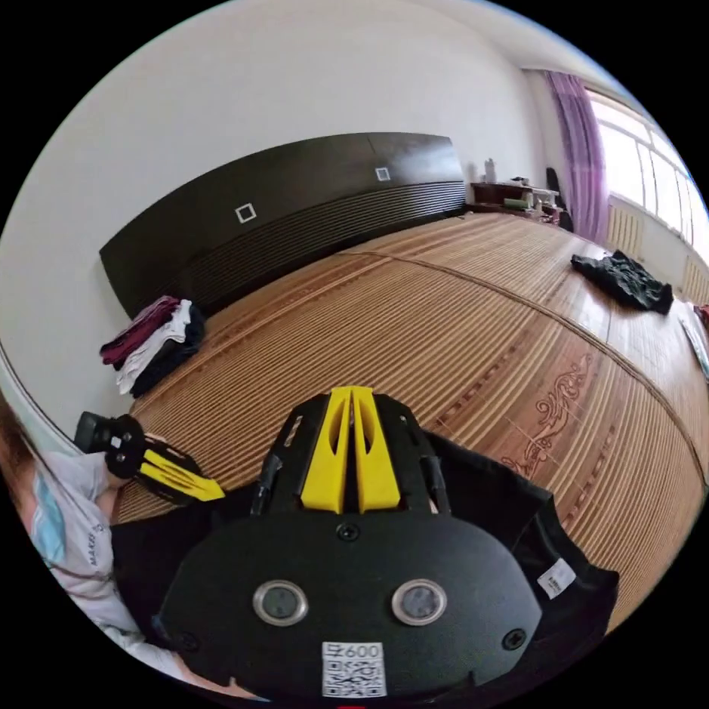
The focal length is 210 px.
Q1. Estimate the camera's range to the spot at pixel x=383, y=253. Answer in centimetres. Reply in plain English.
A1. Approximately 89.2cm.

Q2. Estimate the camera's range to the spot at pixel x=190, y=462. Answer in centimetres. Reply in plain English.
A2. Approximately 29.9cm.

Q3. Estimate the camera's range to the spot at pixel x=394, y=235. Answer in centimetres. Reply in plain English.
A3. Approximately 115.1cm.

Q4. Estimate the camera's range to the spot at pixel x=350, y=342. Answer in centimetres. Reply in plain English.
A4. Approximately 50.4cm.

Q5. Estimate the camera's range to the spot at pixel x=289, y=305. Answer in centimetres. Reply in plain English.
A5. Approximately 74.0cm.

Q6. Estimate the camera's range to the spot at pixel x=521, y=275. Answer in centimetres. Reply in plain English.
A6. Approximately 52.6cm.

Q7. What's the 3D distance the spot at pixel x=289, y=305 to the spot at pixel x=350, y=342, in centimetres? Reply in plain English.
A7. Close to 36.0cm.

